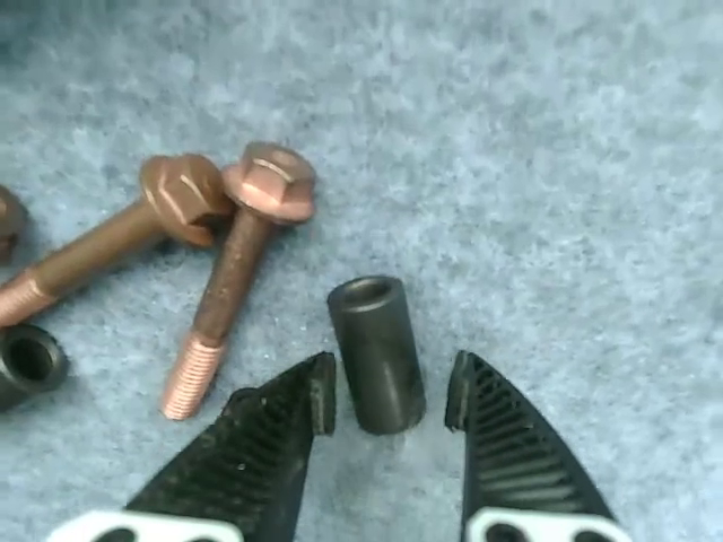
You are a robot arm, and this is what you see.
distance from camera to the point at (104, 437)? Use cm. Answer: approx. 14.1 cm
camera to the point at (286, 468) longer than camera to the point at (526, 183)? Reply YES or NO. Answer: NO
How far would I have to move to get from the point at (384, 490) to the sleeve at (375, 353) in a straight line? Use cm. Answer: approx. 6.0 cm
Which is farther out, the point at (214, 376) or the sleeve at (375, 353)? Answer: the point at (214, 376)
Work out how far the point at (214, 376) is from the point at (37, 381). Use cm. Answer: approx. 3.9 cm
